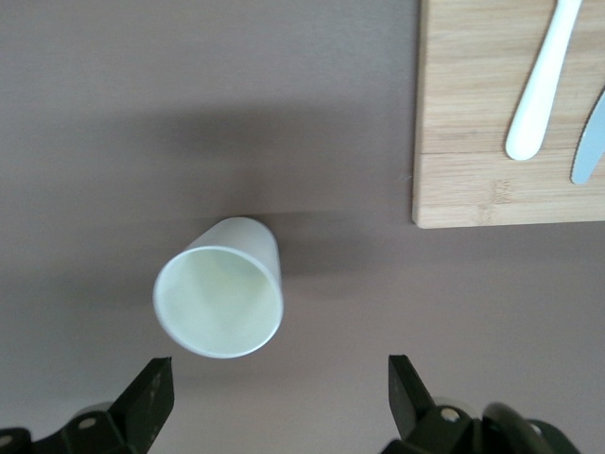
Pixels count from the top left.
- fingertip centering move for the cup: 44 mm left, 16 mm up
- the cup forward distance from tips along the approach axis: 128 mm
